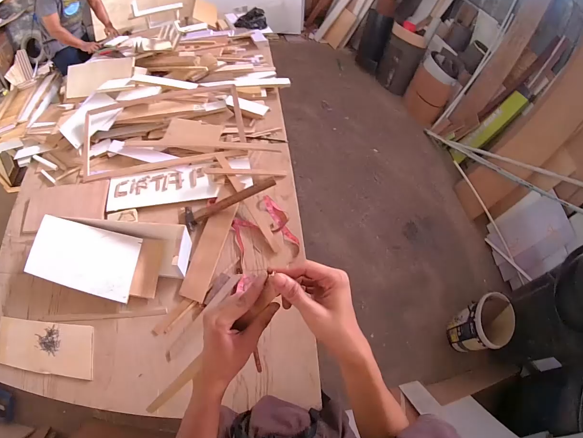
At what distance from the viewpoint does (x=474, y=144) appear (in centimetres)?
203.2

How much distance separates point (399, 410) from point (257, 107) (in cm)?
111.5

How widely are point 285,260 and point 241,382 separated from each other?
0.382m

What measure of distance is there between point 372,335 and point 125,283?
4.286 ft

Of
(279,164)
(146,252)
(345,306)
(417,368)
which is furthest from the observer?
(417,368)

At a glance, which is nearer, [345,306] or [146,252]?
[345,306]

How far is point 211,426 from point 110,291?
1.878 feet

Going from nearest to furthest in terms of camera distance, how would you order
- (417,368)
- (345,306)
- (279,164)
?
(345,306) → (279,164) → (417,368)

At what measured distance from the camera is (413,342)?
1.464 meters

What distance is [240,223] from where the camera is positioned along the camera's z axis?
3.039ft

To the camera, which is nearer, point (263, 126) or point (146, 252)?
point (146, 252)

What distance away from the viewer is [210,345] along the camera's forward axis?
13.05 inches

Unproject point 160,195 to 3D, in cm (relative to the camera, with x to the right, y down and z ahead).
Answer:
(-44.0, -8.2, 92.3)

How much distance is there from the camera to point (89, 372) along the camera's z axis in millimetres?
615

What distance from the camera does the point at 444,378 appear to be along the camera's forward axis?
4.128 feet

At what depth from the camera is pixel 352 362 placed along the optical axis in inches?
12.55

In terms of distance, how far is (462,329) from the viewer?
1.378 meters

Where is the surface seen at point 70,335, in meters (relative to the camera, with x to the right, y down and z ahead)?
(-0.655, 0.351, 0.645)

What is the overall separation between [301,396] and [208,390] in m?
0.467

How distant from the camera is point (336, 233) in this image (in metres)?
1.955

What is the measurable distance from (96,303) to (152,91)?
865mm

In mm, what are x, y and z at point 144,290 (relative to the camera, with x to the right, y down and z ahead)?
(-425, 209, 766)
